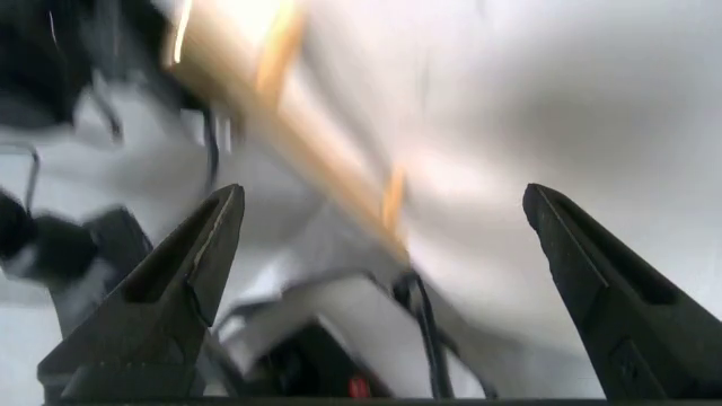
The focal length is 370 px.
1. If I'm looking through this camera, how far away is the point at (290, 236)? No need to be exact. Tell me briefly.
About 95 cm from the camera.
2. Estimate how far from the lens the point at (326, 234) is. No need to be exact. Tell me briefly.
About 93 cm.
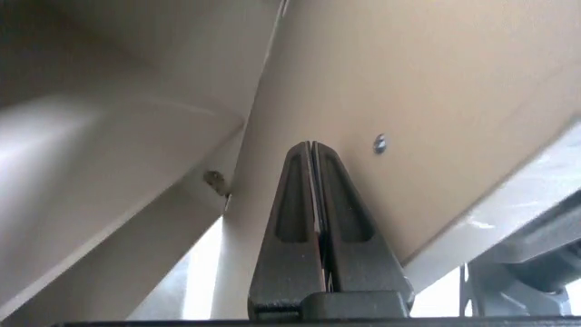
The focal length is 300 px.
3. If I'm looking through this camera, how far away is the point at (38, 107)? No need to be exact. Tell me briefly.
About 38 cm from the camera.
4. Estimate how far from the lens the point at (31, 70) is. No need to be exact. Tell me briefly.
About 41 cm.
